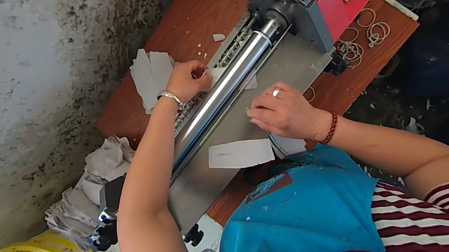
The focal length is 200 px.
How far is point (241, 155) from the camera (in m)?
0.423
